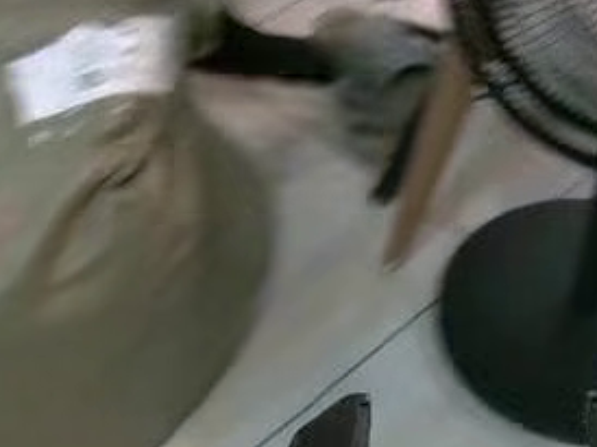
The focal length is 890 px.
Input: Which of these two is further from the camera: the spot at pixel (157,267), the spot at pixel (319,358)?
Output: spot at pixel (319,358)
Input: What distance is the spot at pixel (578,81) from the camera at? Answer in inches. Digits only.
Output: 24.8
Input: distance from camera to the spot at pixel (537,136)? Answer in inches. Digits only.
Output: 25.2
Input: What is the depth value of the spot at pixel (118,184)? Answer in inches. Digits only.
Output: 26.4
Input: i need the depth for the spot at pixel (436,323)
Answer in inches. Digits only.
Output: 35.5
Input: Can you tell how far the spot at pixel (391,25) is from the camera? Answer in inches. Digits only.
Output: 45.2
Input: Could you tell me how far apart the spot at pixel (118,184) and the spot at pixel (578,81) really are? Answer in inches. Digits only.
Output: 13.5
Input: The spot at pixel (319,358) is how far from the spot at pixel (537,136)? Answer in inches. Digits only.
Output: 14.4
